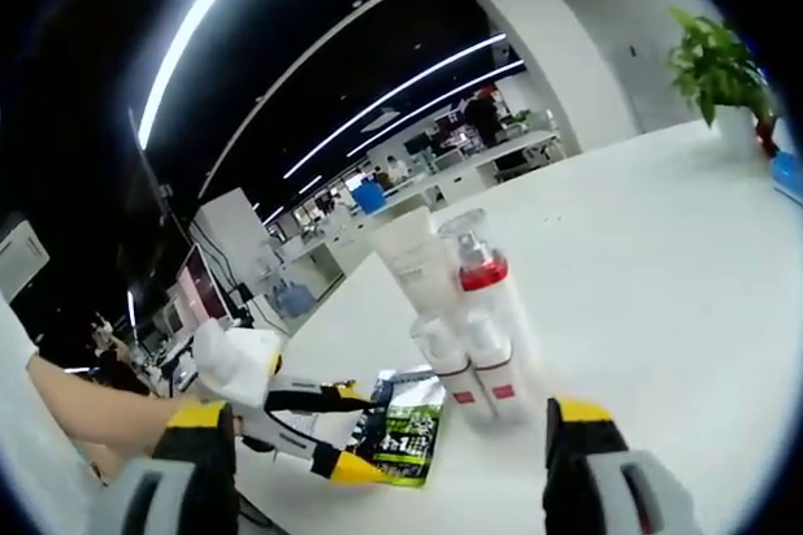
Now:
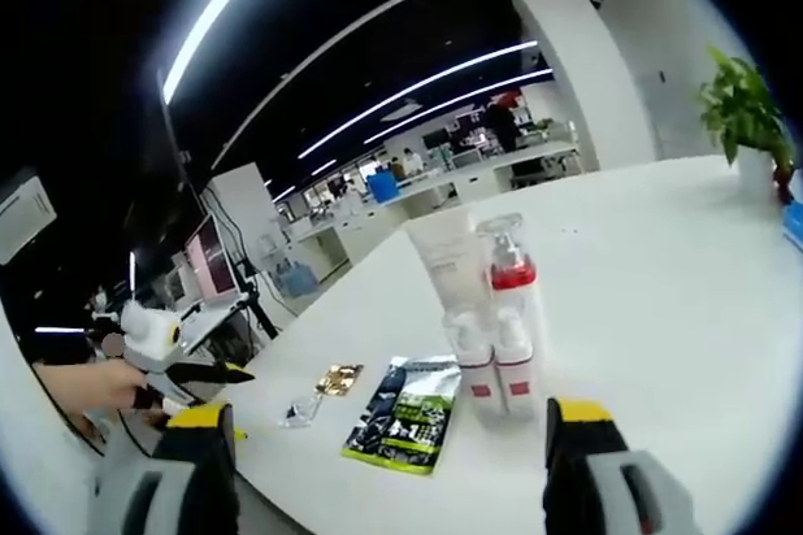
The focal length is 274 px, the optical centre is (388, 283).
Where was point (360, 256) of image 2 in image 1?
[351, 270]
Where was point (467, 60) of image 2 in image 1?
[438, 62]
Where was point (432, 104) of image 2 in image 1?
[409, 110]
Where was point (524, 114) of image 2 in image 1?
[502, 109]
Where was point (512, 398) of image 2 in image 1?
[498, 401]
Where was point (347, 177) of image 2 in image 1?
[334, 192]
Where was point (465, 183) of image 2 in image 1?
[450, 184]
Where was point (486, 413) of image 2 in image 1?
[475, 419]
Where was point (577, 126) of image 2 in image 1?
[554, 113]
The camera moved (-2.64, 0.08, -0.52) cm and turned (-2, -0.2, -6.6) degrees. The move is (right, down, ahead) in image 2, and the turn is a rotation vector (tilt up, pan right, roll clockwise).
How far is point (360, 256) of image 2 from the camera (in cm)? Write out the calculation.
Match in image 1: (351, 270)
Lens distortion: small
With the camera's turn undone = (351, 270) rotated by (2, 0.2, 6.6) degrees = (354, 256)
Disparity in x = 354 - 360 = -6 px, too small to triangulate
Estimated depth ~ 320.1 cm
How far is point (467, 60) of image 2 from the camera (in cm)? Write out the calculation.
Match in image 1: (438, 62)
Lens distortion: too large to triangulate
Estimated depth ~ 317.6 cm
